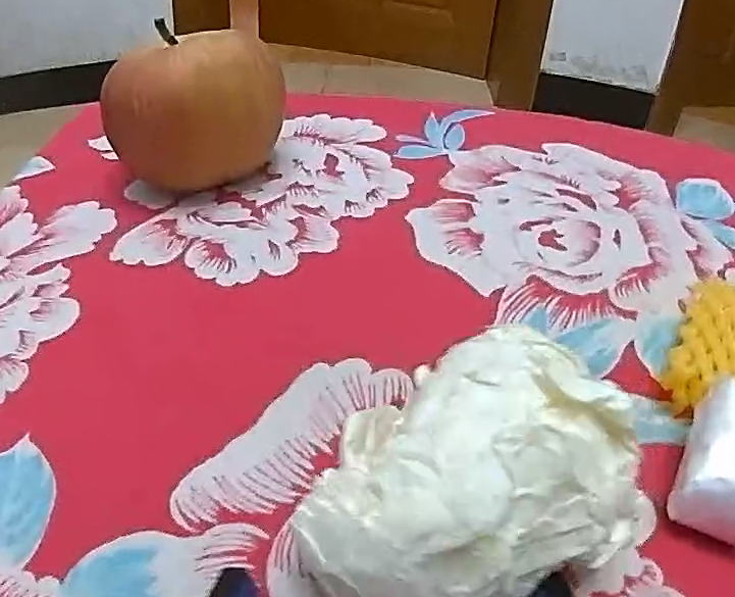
Which is the far one, the surface at (440, 504) or the surface at (81, 348)?
Options: the surface at (81, 348) | the surface at (440, 504)
=> the surface at (81, 348)
What depth does the camera see the surface at (568, 26) at?
Options: 2491mm | 1518mm
=> 1518mm
What is the true 3D distance from the surface at (464, 276) to the surface at (568, 26)?
Options: 755mm | 1587mm | 3334mm | 360mm
=> 1587mm
Which is further off, the surface at (287, 423) or the surface at (84, 218)?
Options: the surface at (84, 218) | the surface at (287, 423)
=> the surface at (84, 218)
